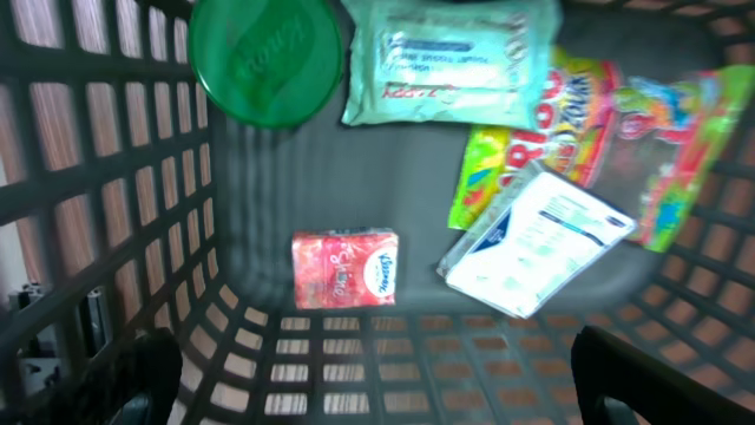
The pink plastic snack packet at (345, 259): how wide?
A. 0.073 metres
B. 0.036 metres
A
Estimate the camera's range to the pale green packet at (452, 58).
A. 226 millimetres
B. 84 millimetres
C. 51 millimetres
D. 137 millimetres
A
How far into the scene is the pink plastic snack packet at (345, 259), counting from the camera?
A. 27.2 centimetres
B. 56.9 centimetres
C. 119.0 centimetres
A
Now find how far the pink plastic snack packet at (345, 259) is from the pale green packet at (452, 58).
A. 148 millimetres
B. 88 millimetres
A
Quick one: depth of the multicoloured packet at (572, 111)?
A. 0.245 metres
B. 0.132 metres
A
